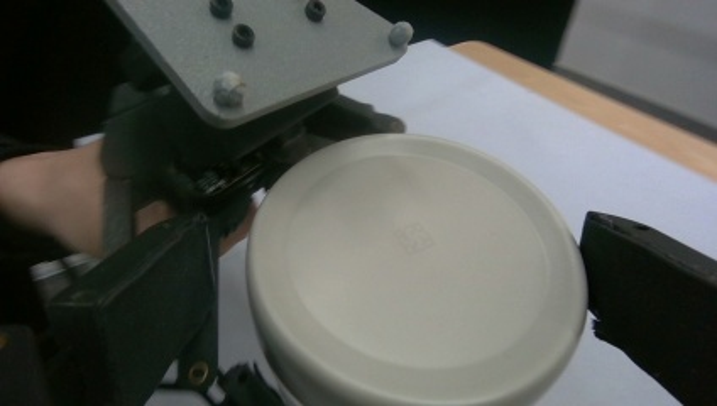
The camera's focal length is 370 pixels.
Operator: Between point (x=550, y=119) and point (x=516, y=222), which is nearer the lens?
Robot: point (x=516, y=222)
Operator: Compute the depth of point (x=597, y=170) in camera coordinates. (in millimeters) Digits only.
Robot: 350
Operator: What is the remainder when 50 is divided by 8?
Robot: The remainder is 2.
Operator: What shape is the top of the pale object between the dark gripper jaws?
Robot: Round
Operator: How far does point (x=655, y=357) lie from the point of view of this shot? (in millimeters) Digits only.
Robot: 67
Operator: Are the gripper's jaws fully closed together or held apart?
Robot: Held apart
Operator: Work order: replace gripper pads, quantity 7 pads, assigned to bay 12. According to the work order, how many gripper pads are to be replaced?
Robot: The work order calls for 7 pads to be replaced.
Operator: The flat white lid near (x=415, y=261) is how far from the camera? (in millimeters) Digits only.
Robot: 77
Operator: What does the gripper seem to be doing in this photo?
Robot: Grasping a pale, lidded-looking object
